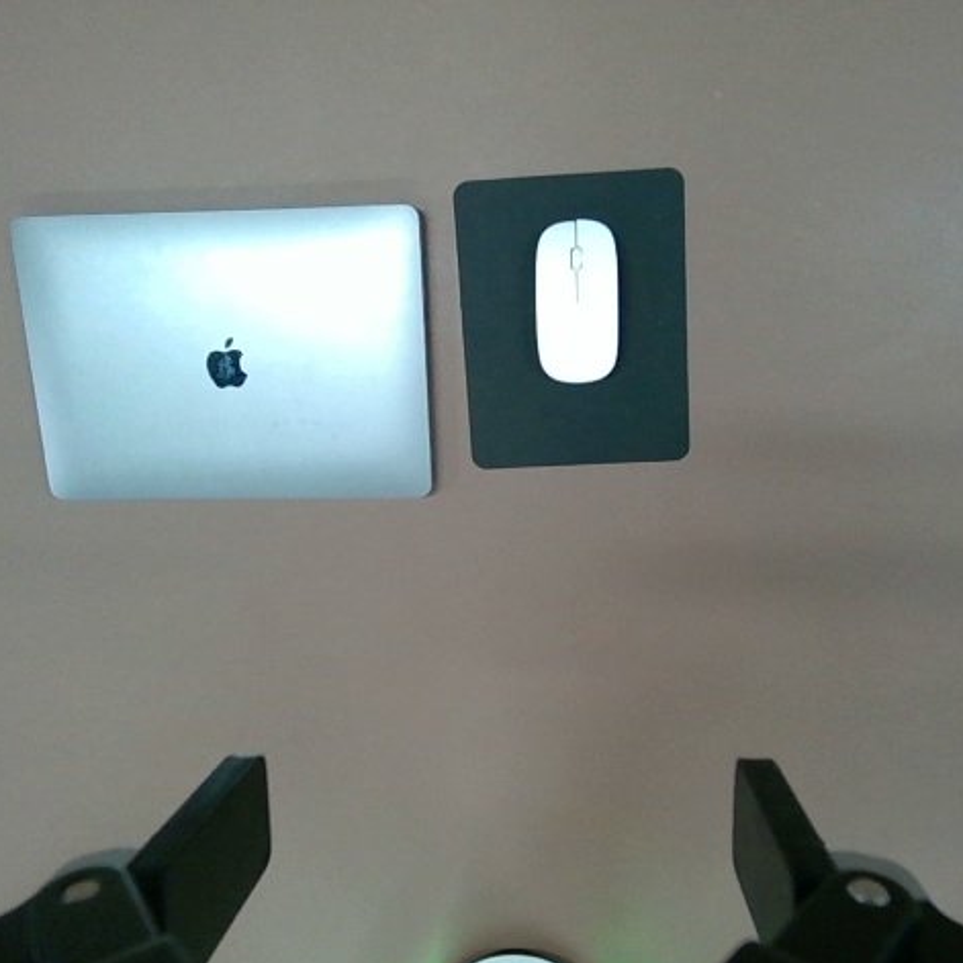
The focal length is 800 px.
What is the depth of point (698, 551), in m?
0.614
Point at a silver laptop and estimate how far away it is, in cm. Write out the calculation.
Position in the image: (223, 352)
Opposite edges: (31, 361), (423, 350)
Apparent span = sqrt((423 - 31)^2 + (361 - 350)^2) = 392 px
Real span: about 30.4 cm
Distance = focal length * real span / apparent span = 800 * 30.4 / 392 = 62.0 cm
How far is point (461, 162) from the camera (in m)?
0.561
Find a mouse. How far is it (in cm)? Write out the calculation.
Position in the image: (577, 291)
Opposite edges: (577, 219), (577, 383)
Apparent span = 383 - 219 = 164 px
Real span: about 11.5 cm
Distance = focal length * real span / apparent span = 800 * 11.5 / 164 = 56.1 cm
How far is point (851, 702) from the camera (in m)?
0.634
